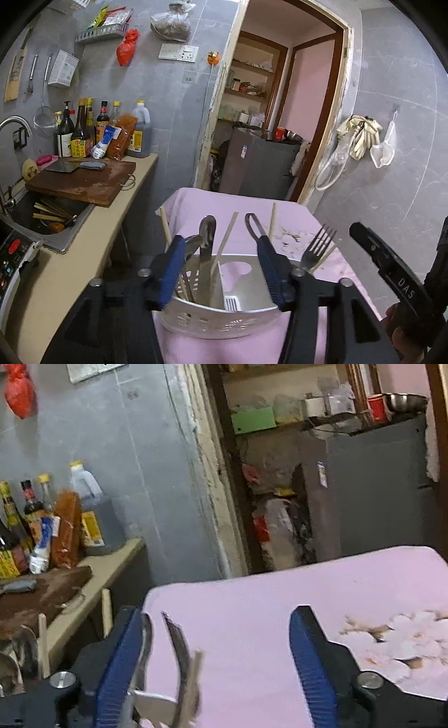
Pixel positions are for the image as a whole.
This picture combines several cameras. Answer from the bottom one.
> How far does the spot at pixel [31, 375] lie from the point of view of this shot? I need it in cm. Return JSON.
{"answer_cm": 76}
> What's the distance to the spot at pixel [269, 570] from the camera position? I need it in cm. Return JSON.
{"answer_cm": 185}
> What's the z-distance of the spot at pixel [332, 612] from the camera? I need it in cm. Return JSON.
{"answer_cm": 43}
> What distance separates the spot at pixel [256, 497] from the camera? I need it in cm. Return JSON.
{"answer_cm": 192}
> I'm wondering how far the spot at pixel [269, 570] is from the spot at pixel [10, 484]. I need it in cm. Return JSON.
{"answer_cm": 136}
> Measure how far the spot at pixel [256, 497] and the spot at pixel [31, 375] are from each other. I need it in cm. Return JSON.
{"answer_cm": 139}
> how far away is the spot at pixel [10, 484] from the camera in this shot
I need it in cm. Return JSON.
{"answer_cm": 89}
